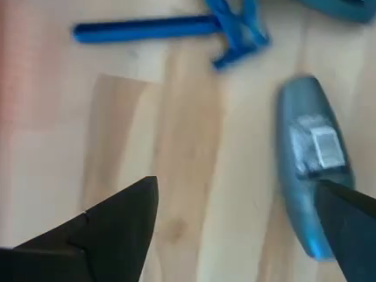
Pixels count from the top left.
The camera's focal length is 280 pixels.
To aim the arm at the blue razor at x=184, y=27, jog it 28 mm to the left and 61 mm up.
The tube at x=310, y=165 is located 84 mm from the end effector's fingertips.
